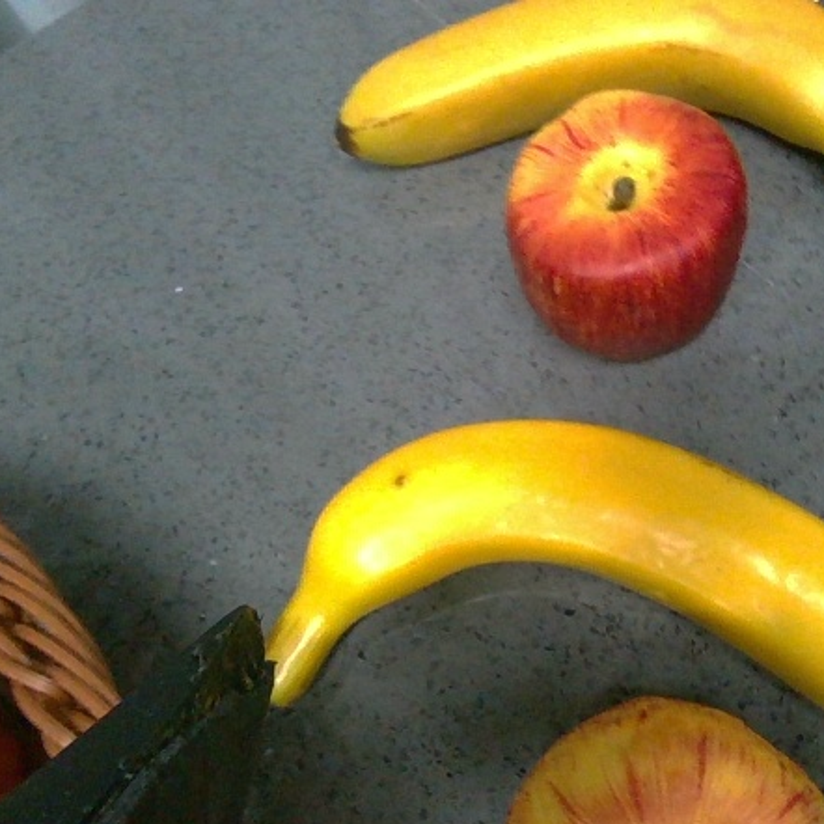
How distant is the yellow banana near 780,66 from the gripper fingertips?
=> Roughly 21.7 centimetres.
